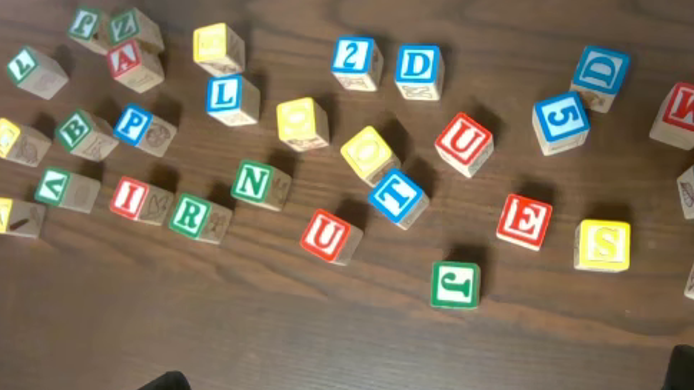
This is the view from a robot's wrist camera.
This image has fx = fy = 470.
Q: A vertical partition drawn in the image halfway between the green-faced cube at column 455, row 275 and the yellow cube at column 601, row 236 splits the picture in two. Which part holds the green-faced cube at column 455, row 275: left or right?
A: left
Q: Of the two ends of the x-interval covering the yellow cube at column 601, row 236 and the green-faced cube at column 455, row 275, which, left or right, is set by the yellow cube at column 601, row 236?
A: right
